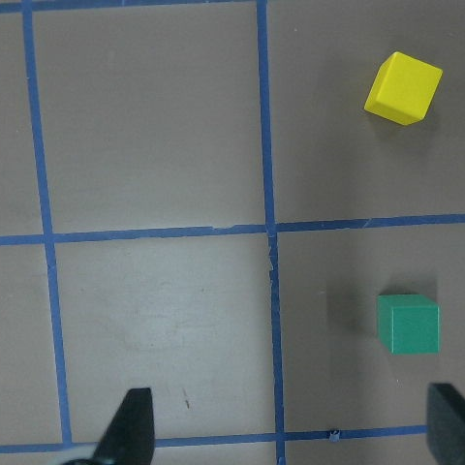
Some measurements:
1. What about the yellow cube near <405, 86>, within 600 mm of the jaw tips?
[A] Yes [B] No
[A]
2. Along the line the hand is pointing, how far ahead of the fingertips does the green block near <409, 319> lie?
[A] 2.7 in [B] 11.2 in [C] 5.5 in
[B]
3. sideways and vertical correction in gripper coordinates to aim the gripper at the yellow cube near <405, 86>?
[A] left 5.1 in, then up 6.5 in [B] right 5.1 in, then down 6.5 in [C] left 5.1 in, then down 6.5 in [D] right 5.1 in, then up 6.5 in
[D]
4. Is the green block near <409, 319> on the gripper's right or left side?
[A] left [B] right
[B]
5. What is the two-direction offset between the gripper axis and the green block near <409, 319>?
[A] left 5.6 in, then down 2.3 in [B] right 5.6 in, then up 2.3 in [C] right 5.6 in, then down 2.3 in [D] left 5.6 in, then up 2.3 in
[C]
